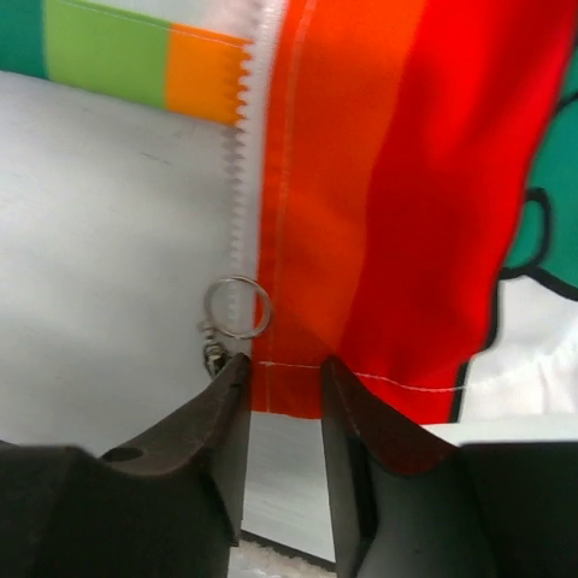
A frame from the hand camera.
- Give a pixel on the orange-red hem, and its distance along the optical axis in millimeters.
- (302,383), 145 millimetres
